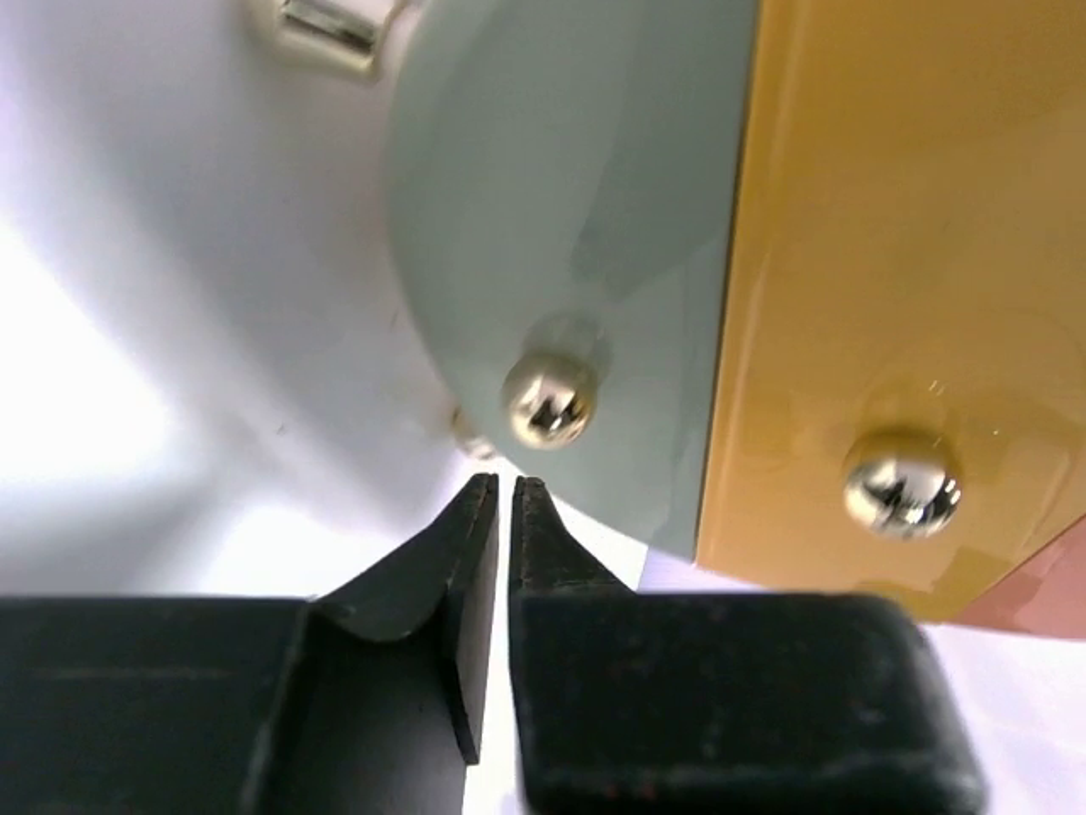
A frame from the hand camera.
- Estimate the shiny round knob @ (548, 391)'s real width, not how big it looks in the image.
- 1.9cm.
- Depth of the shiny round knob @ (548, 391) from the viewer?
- 13.7cm.
